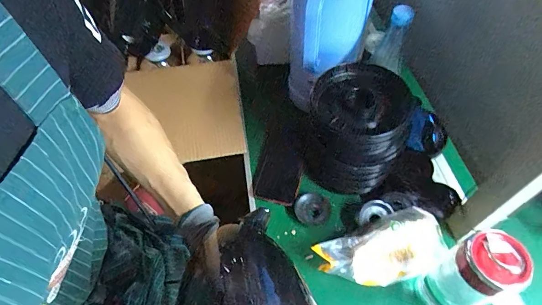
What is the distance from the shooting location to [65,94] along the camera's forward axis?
239 millimetres

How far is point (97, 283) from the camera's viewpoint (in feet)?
1.285

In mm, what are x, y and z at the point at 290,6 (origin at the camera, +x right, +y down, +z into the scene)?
(34, -252, 577)

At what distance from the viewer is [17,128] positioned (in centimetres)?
21.5

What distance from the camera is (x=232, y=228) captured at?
38.6cm

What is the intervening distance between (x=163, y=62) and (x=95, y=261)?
477mm

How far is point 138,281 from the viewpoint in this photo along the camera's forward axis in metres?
0.428

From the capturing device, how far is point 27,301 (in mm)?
316

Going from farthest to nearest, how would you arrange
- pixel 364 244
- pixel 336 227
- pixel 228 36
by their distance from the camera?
pixel 228 36 > pixel 336 227 > pixel 364 244

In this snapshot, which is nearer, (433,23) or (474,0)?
(474,0)

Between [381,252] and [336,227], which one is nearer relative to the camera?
[381,252]

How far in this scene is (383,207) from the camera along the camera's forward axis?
0.549 meters

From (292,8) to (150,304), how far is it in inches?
19.79

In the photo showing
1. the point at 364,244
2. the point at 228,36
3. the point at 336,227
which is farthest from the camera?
the point at 228,36

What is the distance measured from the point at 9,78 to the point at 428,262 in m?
0.539

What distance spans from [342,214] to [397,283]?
0.428 feet

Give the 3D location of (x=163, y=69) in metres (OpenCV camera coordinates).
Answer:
(-0.238, -0.184, 0.738)

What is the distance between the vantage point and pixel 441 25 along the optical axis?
24.73 inches

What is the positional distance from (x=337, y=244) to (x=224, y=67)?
42.5 cm

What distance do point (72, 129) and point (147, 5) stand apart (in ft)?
1.954

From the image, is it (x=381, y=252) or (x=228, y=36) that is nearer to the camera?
(x=381, y=252)

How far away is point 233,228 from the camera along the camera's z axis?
0.384 meters

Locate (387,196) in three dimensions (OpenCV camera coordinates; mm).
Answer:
(191, 72, 549)
